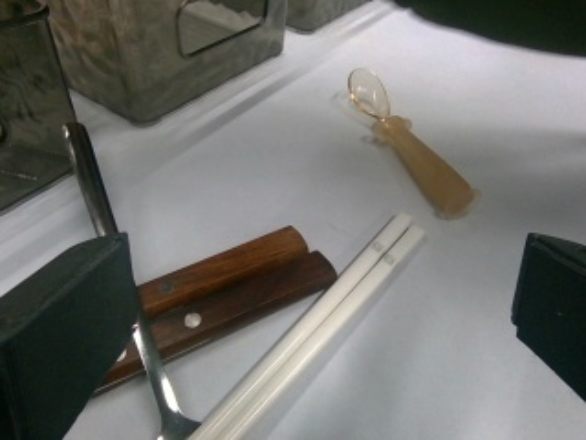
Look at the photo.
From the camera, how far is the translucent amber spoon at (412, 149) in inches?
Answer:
The camera is 8.9 in from the translucent amber spoon at (412, 149).
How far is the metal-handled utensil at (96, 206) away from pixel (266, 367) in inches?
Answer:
I get 3.6 in.
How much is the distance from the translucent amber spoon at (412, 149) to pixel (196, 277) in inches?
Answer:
Around 5.6 in.
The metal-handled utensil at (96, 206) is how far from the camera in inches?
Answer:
The metal-handled utensil at (96, 206) sits about 6.1 in away.
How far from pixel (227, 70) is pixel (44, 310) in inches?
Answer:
Roughly 9.4 in in a straight line.
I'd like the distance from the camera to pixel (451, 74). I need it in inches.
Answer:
The depth is 13.0 in.
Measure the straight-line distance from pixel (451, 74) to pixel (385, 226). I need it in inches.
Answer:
About 7.9 in, straight-line.
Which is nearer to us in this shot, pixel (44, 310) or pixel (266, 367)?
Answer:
Pixel (44, 310), I think.
